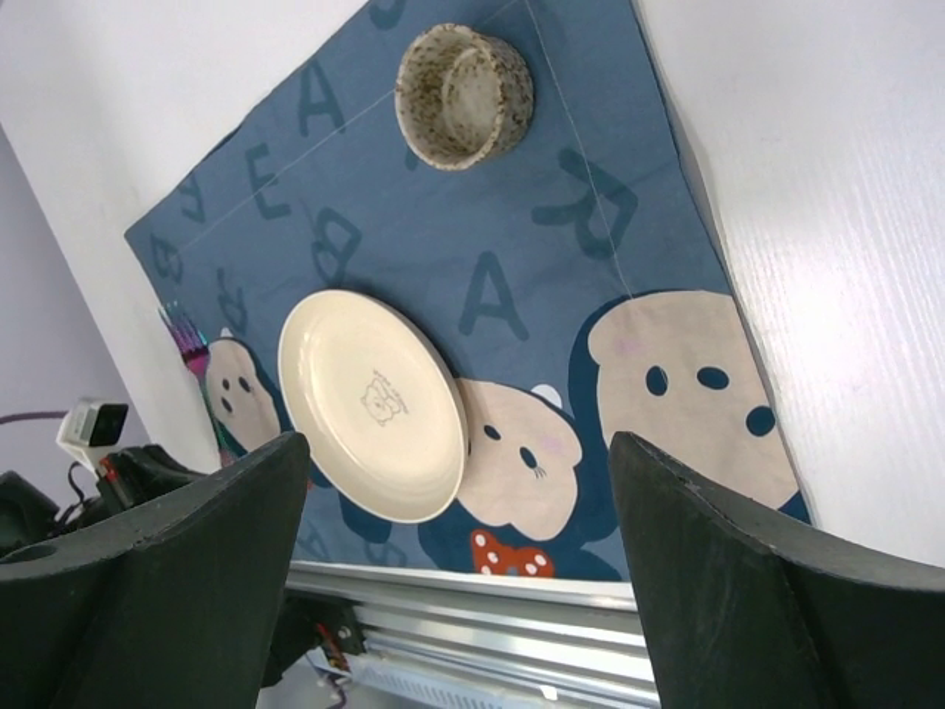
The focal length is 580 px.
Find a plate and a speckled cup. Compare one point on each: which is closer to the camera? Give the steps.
Plate: at (369, 390), depth ≈ 47.8 cm
Speckled cup: at (464, 95), depth ≈ 33.5 cm
Compare the depths: 33.5 < 47.8
Closer: speckled cup
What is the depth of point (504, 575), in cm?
46.2
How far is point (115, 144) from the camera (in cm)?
59.3
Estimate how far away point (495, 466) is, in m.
0.429
